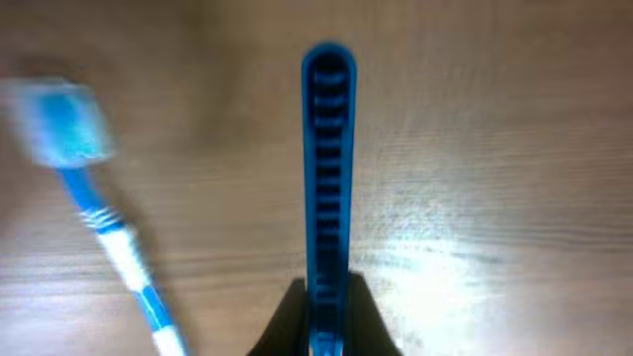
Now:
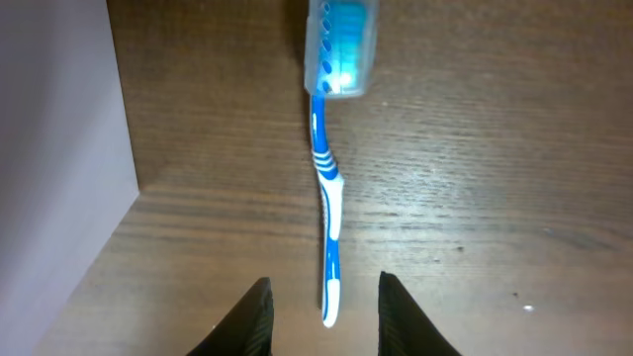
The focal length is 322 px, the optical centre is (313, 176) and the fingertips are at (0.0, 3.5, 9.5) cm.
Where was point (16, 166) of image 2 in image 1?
out of view
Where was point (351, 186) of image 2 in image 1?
[146, 238]
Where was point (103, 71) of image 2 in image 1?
out of view
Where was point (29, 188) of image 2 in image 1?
out of view
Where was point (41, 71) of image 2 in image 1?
out of view
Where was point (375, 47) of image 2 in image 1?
[108, 121]
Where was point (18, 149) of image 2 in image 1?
out of view
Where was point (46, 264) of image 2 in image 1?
out of view
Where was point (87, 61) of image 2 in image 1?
out of view
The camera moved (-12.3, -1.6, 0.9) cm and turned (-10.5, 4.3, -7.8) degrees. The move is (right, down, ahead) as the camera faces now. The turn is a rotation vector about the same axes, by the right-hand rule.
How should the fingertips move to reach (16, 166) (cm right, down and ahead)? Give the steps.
In image 1: out of view, so can't triangulate
Depth ≈ 7.9 cm
Right of the camera = (x - centre x) · depth / focal length = (16 - 313) · 7.9 / 322 = -7.3 cm
Down from the camera = (y - centre y) · depth / focal length = (166 - 176) · 7.9 / 322 = -0.2 cm
From the fingertips = (right, down, depth) - fingertips = (-7.3, -0.2, 7.9) - (0.0, 3.5, 9.5) = (-7.3, -3.7, -1.6) cm
Would closing now pinch that exact spot? no
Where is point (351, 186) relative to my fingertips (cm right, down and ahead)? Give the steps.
In image 1: (146, 238)
Lens distortion: small
With the camera's turn undone = (146, 238) rotated by (10.5, -4.3, 7.8) degrees = (113, 154)
Parallax in x = 113 - 351 = -238 px
Pixels from centre = 113 - 313 = -200 px
Depth = (focal length · move right - pixels from centre · move ahead) / parallax = (322 · (-12.3) - (-200) · 0.9) / (-238) = (-3960.6 - (-180)) / (-238) = -3780.6 / (-238) = 15.9 cm
Right of the camera = (x - centre x) · depth / focal length = (351 - 313) · 15.9 / 322 = 1.9 cm
Down from the camera = (y - centre y) · depth / focal length = (186 - 176) · 15.9 / 322 = 0.5 cm
From the fingertips = (right, down, depth) - fingertips = (1.9, 0.5, 15.9) - (0.0, 3.5, 9.5) = (1.9, -3.0, 6.4) cm
Would closing now pinch that exact spot? no
